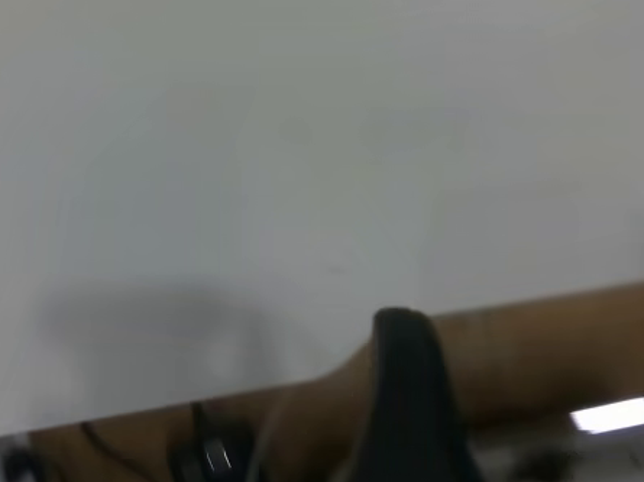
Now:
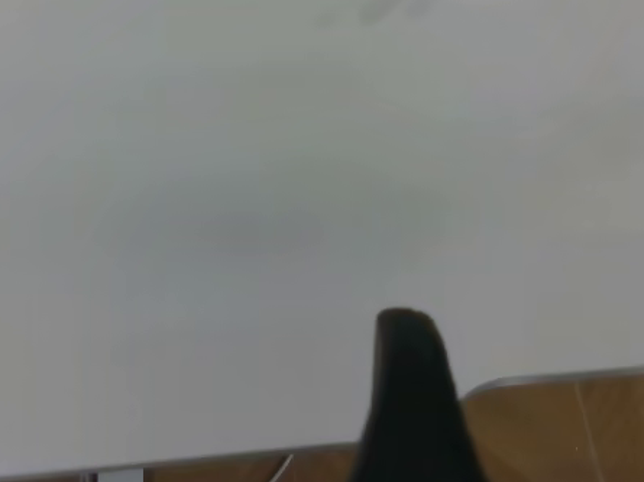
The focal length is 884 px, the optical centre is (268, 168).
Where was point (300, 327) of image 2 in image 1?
[219, 285]
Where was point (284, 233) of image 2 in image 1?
[199, 195]
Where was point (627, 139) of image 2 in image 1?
[516, 79]
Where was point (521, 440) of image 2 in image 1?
hidden
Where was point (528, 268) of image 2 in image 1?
[422, 214]
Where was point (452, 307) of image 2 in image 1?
[354, 256]
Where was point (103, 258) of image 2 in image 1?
[25, 231]
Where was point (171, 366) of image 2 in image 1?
[104, 330]
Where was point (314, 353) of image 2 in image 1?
[234, 308]
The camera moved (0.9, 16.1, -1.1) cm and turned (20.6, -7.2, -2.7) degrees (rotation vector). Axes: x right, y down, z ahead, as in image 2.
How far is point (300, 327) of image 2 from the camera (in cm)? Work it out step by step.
Same point in image 1: (219, 285)
Lens distortion: small
With the camera's turn undone = (219, 285) rotated by (-20.6, 7.2, 2.7) degrees = (318, 641)
Parallax in y = 641 - 327 = 314 px
Pixels from centre = 641 - 168 = 473 px
Depth = (focal length × move down - pixels from centre × move ahead) / parallax = (884 × 16.1 - 473 × (-1.1)) / 314 = (14232.4 - (-520.3)) / 314 = 14752.7 / 314 = 47.0 cm
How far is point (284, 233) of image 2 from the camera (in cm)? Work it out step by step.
Same point in image 1: (199, 195)
Lens distortion: small
With the camera's turn undone = (199, 195) rotated by (-20.6, 7.2, 2.7) degrees = (301, 530)
Parallax in y = 530 - 233 = 297 px
Pixels from centre = 530 - 168 = 362 px
Depth = (focal length × move down - pixels from centre × move ahead) / parallax = (884 × 16.1 - 362 × (-1.1)) / 297 = (14232.4 - (-398.2)) / 297 = 14630.6 / 297 = 49.3 cm
